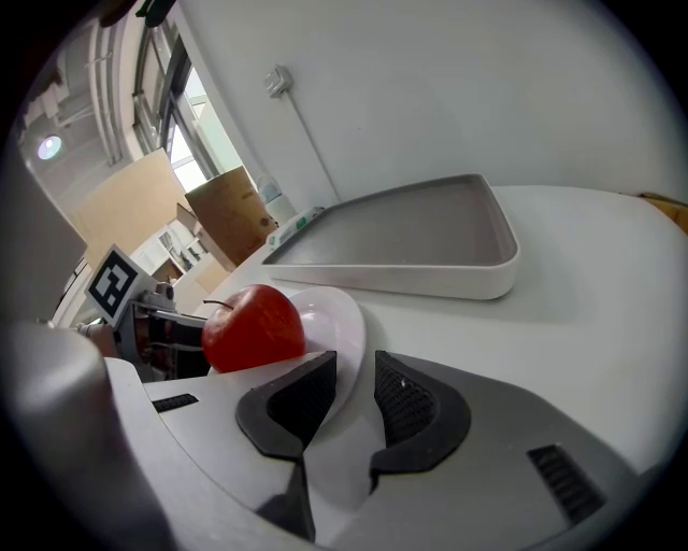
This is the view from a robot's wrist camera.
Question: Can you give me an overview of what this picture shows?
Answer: A robot gripper with dark fingertips is reaching over a white table that holds a red apple, a plate and a shallow grey tray with a pale rim. Another mechanical device with a black-and-white square marker is on the left. Behind the table are a plain wall with an outlet and cable, some brown panels or boxes, and windows.

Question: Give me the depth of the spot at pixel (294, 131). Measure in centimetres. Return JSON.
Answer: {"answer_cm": 44.2}

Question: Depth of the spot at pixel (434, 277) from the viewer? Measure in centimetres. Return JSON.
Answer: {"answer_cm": 11.2}

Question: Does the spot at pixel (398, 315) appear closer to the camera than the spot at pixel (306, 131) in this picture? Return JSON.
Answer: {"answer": true}

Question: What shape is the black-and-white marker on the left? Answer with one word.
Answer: Square

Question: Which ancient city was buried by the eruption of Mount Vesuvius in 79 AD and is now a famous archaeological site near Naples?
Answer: Pompeii

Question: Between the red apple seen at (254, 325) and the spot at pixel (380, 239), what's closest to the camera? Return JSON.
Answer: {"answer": "red apple seen at (254, 325)"}

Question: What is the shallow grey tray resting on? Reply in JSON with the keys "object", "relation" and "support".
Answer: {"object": "shallow grey tray", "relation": "on", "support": "white table"}

